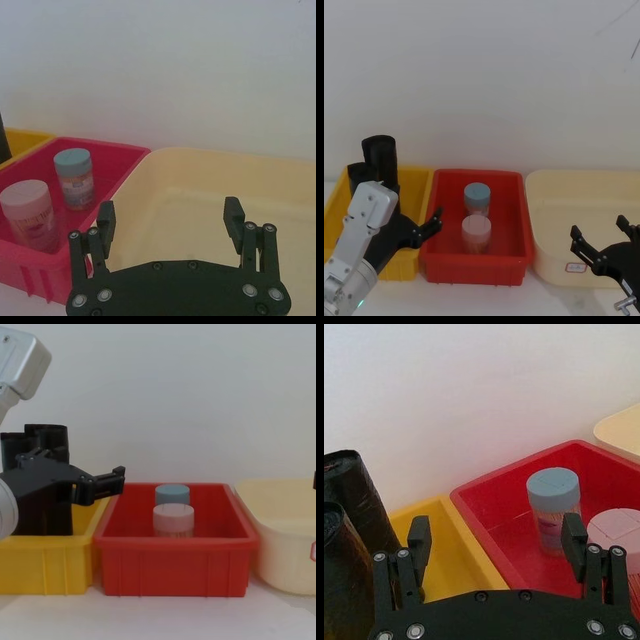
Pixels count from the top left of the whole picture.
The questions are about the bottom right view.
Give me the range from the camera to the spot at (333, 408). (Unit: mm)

roughly 312 millimetres

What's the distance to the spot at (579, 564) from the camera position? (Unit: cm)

roughly 15.0 centimetres

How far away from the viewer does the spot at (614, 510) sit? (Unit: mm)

roughly 228 millimetres

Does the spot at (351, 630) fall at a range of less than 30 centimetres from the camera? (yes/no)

yes

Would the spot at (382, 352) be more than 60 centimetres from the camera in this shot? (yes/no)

no

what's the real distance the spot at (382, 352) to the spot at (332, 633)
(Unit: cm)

roughly 25.8 centimetres

